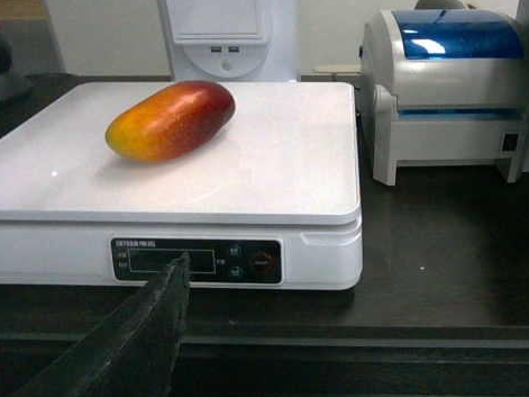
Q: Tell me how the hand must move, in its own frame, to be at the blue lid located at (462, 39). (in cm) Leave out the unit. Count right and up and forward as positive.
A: [+12.8, -5.1, +40.7]
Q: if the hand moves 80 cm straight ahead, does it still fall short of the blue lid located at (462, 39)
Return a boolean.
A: false
